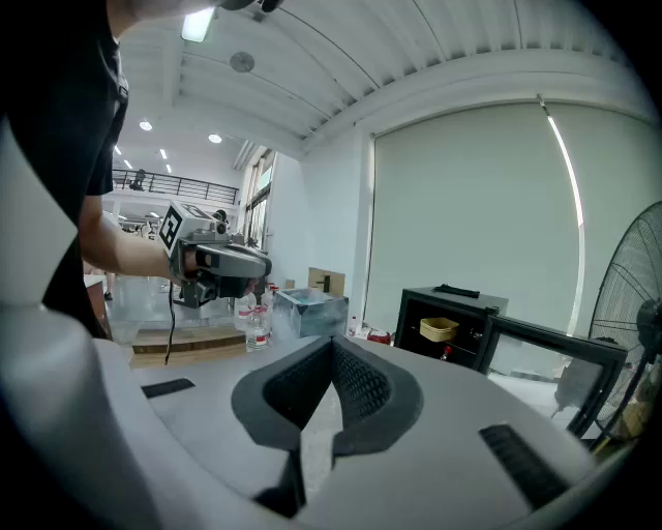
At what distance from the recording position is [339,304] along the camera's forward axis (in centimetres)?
139.4

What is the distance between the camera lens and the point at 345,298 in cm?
144.7

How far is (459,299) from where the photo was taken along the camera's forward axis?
51.6cm

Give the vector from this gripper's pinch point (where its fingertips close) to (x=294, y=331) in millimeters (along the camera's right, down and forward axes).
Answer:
(-296, 500, 1069)

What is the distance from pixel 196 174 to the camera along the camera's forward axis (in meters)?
4.546

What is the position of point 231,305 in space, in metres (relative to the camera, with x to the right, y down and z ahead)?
(-1.512, 0.649, 2.069)

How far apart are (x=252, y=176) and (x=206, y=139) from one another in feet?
8.658

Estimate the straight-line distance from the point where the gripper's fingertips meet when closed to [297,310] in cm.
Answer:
111.1

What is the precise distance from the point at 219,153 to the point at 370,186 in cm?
722.8

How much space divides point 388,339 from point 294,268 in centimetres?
157.8

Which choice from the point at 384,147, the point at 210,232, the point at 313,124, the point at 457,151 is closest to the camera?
the point at 210,232

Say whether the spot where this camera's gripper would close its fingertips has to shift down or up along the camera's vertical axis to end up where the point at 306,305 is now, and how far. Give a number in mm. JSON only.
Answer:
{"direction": "down", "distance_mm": 274}

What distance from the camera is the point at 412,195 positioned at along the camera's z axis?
133.9 cm

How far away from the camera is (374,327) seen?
61.41 inches

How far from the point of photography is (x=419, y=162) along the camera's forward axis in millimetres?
1265

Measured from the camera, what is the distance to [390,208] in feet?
4.920

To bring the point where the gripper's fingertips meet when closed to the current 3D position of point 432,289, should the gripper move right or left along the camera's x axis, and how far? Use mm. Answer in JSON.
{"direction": "right", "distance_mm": 507}

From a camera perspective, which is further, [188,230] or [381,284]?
[381,284]

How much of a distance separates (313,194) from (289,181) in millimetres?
934

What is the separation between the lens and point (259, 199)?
4.645 metres

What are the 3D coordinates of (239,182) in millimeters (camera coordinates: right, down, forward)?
(-4054, -3491, 5845)

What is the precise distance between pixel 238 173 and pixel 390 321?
7.750 meters

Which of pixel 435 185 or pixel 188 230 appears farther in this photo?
pixel 435 185

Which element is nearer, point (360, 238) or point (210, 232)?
point (210, 232)

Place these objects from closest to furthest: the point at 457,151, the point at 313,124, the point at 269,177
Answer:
the point at 457,151, the point at 313,124, the point at 269,177

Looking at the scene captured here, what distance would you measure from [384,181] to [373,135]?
2.327ft

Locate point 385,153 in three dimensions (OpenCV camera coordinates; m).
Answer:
(0.603, -1.239, 1.528)
